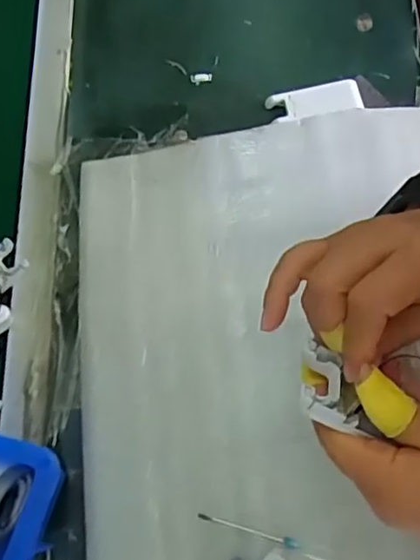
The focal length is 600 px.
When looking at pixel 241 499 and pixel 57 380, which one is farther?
pixel 57 380

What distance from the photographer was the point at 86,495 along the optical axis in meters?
0.54

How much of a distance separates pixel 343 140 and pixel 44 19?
0.38 meters

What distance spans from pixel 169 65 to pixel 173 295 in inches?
10.83

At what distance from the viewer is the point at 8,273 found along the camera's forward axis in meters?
0.61

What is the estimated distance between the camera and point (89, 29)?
0.71 meters

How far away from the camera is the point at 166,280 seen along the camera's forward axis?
1.917ft

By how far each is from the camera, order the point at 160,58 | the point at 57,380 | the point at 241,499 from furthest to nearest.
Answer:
the point at 160,58
the point at 57,380
the point at 241,499

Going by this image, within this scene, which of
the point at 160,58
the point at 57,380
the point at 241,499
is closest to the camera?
the point at 241,499

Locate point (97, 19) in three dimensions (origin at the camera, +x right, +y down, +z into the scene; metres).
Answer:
(-0.129, -0.309, 0.718)

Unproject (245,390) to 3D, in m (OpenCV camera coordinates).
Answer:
(0.034, 0.097, 0.538)

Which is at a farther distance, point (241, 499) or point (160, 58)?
point (160, 58)

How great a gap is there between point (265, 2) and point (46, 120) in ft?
0.99

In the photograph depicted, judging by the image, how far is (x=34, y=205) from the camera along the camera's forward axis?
0.63m

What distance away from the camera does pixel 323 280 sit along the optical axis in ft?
0.94

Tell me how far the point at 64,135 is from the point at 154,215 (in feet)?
0.48

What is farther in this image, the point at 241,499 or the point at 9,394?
the point at 9,394

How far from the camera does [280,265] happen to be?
0.32 metres

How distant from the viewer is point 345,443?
0.28 metres

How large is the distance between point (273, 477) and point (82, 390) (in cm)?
18.8

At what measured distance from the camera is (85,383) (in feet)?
1.85

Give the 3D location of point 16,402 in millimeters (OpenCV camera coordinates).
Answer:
(-168, 107, 575)

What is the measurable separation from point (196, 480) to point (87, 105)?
0.41 m
